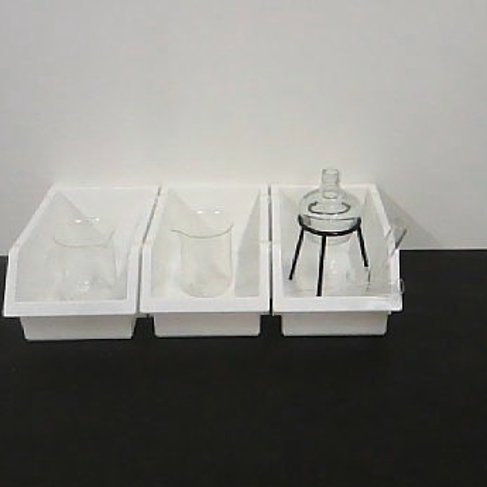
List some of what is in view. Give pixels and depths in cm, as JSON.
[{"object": "round glass flask", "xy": [328, 220], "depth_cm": 89.4}]
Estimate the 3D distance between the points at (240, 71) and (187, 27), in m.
0.091
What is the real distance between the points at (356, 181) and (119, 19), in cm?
39.8
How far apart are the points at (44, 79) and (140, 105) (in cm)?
13.4
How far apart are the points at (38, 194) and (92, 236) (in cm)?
9.9
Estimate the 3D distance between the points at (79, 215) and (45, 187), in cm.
6.4
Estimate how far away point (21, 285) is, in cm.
83.5
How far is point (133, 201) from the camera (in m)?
1.002
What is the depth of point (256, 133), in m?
0.983
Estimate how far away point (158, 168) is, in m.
0.997
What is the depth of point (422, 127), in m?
0.981
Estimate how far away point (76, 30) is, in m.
0.922
